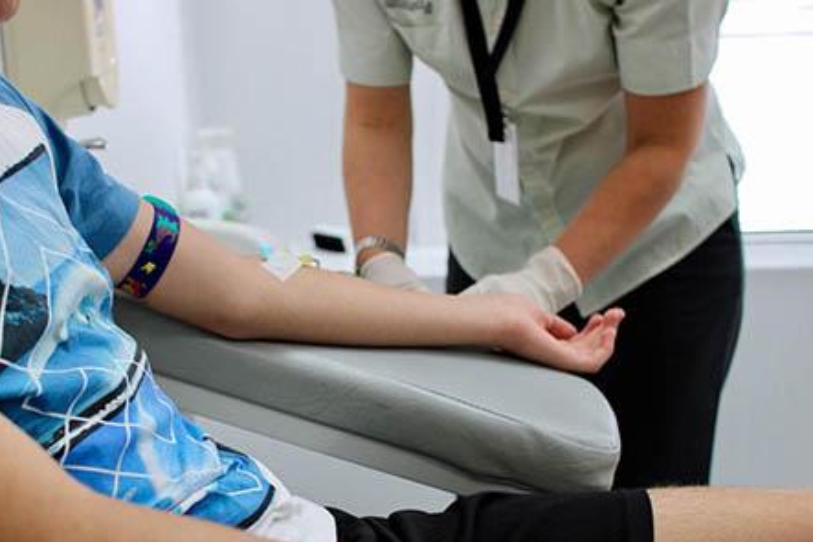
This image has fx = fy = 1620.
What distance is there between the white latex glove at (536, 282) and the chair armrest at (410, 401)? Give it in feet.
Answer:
about 1.1 ft
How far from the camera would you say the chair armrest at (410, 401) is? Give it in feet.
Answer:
about 4.3 ft
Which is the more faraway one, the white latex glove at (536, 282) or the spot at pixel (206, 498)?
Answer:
the white latex glove at (536, 282)
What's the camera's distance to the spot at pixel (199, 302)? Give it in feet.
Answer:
about 4.5 ft
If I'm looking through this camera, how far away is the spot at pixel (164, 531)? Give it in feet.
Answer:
about 3.2 ft
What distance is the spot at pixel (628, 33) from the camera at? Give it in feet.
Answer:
about 5.0 ft
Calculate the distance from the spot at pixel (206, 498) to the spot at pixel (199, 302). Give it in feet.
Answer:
about 0.7 ft
